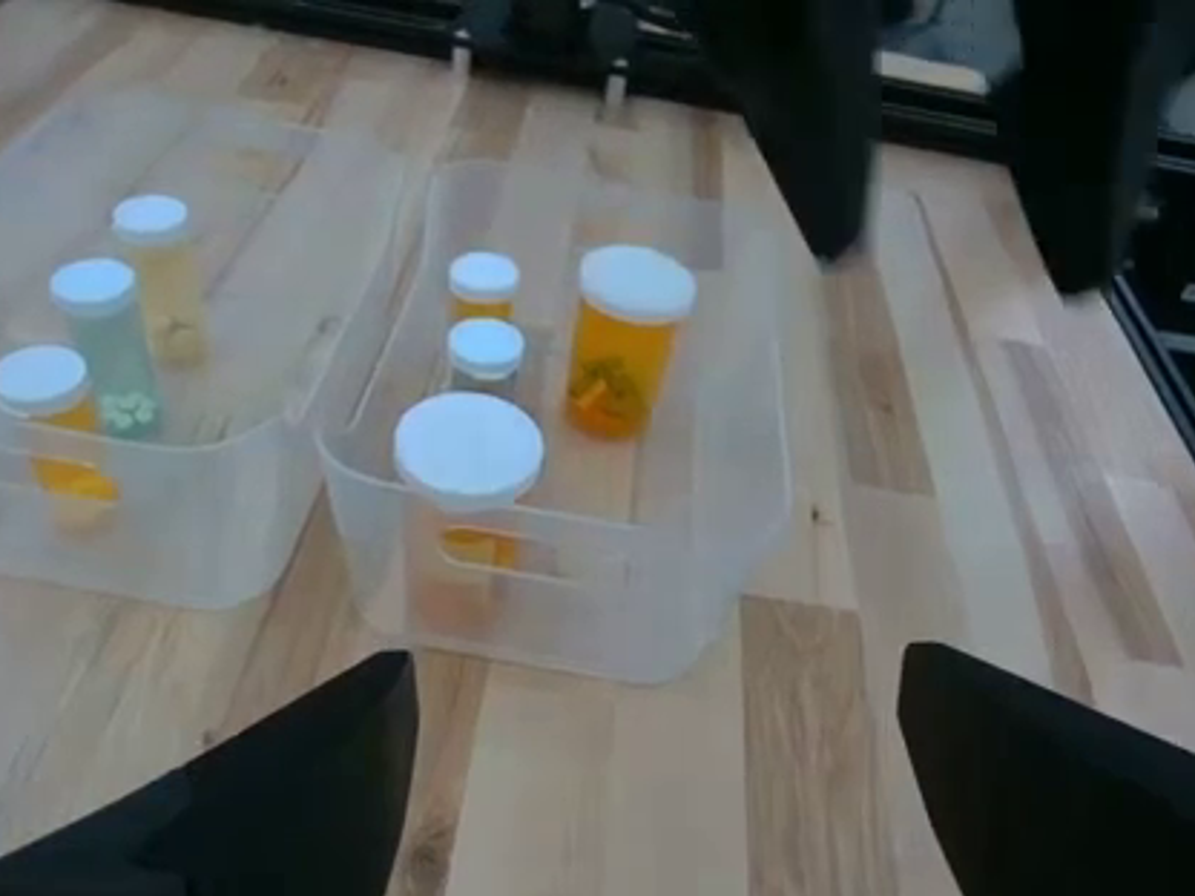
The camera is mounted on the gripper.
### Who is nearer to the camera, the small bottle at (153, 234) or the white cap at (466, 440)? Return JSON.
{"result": "white cap"}

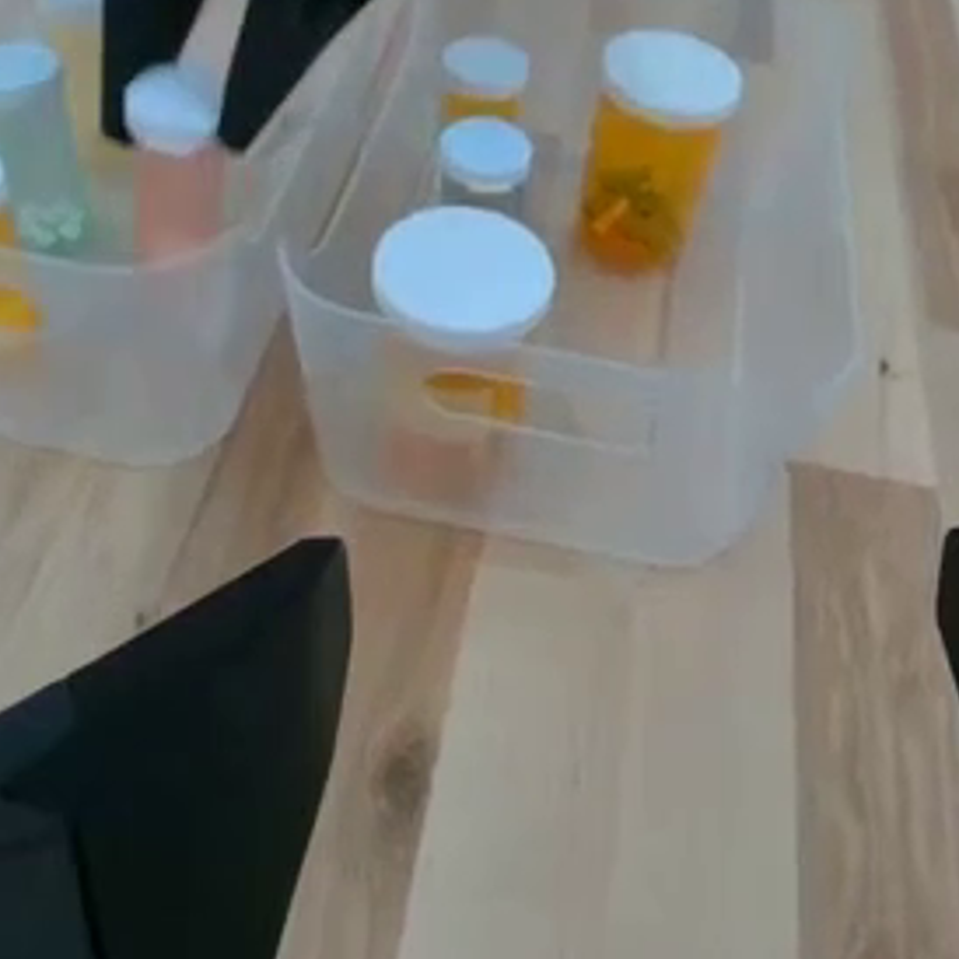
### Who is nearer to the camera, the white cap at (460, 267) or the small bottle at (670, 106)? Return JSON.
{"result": "white cap"}

